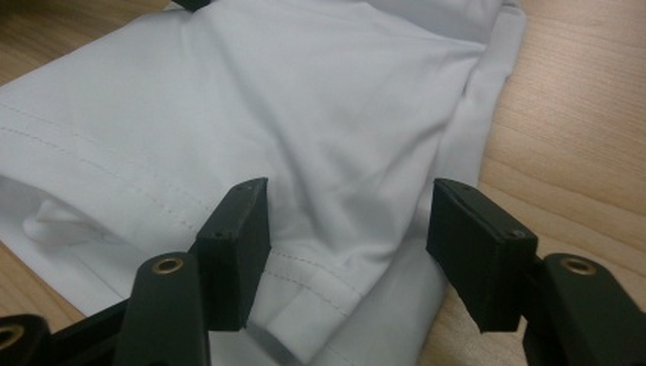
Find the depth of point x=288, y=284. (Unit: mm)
86 mm
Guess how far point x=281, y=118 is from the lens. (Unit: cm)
11.3 cm
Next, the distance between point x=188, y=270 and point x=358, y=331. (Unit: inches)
1.8 in
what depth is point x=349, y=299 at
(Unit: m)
0.082 m
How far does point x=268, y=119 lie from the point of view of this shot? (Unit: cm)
11.5 cm
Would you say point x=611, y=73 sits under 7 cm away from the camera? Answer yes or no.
no
